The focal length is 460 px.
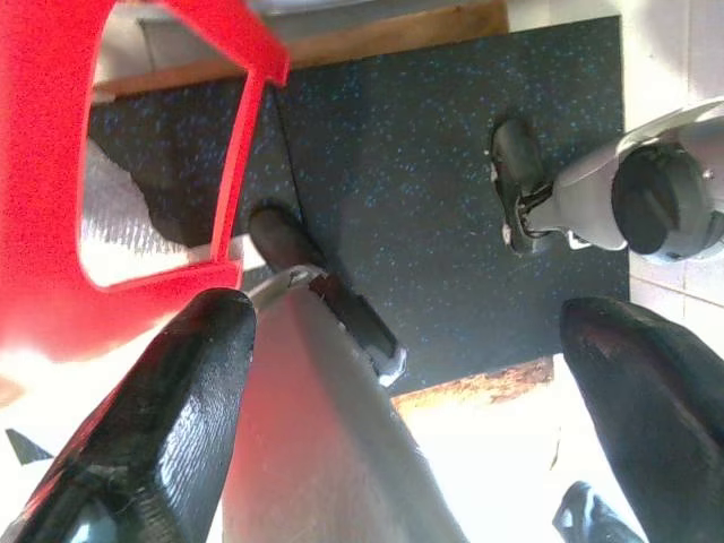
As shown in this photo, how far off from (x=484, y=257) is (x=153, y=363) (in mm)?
657

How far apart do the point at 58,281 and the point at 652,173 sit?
36.1 cm

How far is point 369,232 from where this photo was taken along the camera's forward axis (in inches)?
25.77

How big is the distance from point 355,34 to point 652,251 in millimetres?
507

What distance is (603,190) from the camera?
372mm

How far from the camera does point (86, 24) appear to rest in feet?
0.71

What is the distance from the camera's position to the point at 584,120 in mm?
660

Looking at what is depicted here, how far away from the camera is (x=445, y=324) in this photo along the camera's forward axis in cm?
71.0

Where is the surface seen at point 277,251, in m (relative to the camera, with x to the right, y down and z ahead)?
(-0.115, -0.023, 0.614)

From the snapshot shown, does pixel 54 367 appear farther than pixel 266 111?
No

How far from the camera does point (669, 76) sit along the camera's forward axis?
0.61 meters

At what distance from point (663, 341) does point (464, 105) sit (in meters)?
0.61

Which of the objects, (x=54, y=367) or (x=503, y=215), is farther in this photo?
(x=503, y=215)

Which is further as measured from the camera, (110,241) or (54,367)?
(110,241)

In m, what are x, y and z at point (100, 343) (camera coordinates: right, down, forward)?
(-0.174, 0.049, 0.301)

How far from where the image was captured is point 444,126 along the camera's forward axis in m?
0.63

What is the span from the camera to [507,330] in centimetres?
72.9

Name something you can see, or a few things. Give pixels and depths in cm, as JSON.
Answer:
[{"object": "black floor mat", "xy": [431, 170], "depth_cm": 64.4}]
